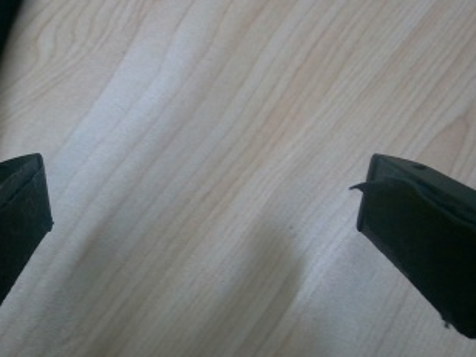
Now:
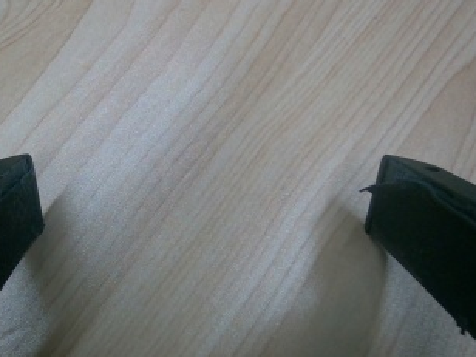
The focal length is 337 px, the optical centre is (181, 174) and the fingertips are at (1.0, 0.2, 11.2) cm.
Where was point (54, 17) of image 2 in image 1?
[97, 59]
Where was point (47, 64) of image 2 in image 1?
[91, 104]
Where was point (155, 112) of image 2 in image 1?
[183, 158]
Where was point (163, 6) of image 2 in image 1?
[192, 55]
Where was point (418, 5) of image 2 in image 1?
[412, 67]
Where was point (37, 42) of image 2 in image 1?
[82, 82]
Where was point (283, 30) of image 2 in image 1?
[297, 84]
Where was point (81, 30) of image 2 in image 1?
[120, 73]
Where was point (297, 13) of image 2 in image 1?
[309, 68]
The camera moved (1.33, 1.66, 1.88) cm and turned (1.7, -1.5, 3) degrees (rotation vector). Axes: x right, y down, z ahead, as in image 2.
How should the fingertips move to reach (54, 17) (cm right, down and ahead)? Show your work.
Match in image 1: (97, 59)
Lens distortion: small
With the camera's turn undone = (97, 59) rotated by (-1.7, 1.5, -3) degrees = (102, 75)
Parallax in y = 75 - 17 = 58 px
Pixels from centre = 75 - 174 = -99 px
Depth = (focal length * move down - pixels from centre * move ahead) / parallax = (337 * 1.66 - (-99) * 1.88) / 58 = (559.42 - (-186.12)) / 58 = 745.54 / 58 = 12.9 cm
Right of the camera = (x - centre x) * depth / focal length = (54 - 181) * 12.9 / 337 = -4.9 cm
Down from the camera = (y - centre y) * depth / focal length = (17 - 174) * 12.9 / 337 = -6.0 cm
From the fingertips = (right, down, depth) - fingertips = (-4.9, -6.0, 12.9) - (1.0, 0.2, 11.2) = (-5.9, -6.2, 1.7) cm
Between the fingers? no
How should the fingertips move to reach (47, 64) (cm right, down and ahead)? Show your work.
Match in image 1: (91, 104)
Lens distortion: small
With the camera's turn undone = (91, 104) rotated by (-1.7, 1.5, -3) degrees = (98, 119)
Parallax in y = 119 - 64 = 55 px
Pixels from centre = 119 - 174 = -55 px
Depth = (focal length * move down - pixels from centre * move ahead) / parallax = (337 * 1.66 - (-55) * 1.88) / 55 = (559.42 - (-103.4)) / 55 = 662.82 / 55 = 12.1 cm
Right of the camera = (x - centre x) * depth / focal length = (47 - 181) * 12.1 / 337 = -4.8 cm
Down from the camera = (y - centre y) * depth / focal length = (64 - 174) * 12.1 / 337 = -3.9 cm
From the fingertips = (right, down, depth) - fingertips = (-4.8, -3.9, 12.1) - (1.0, 0.2, 11.2) = (-5.8, -4.1, 0.9) cm
Between the fingers? no
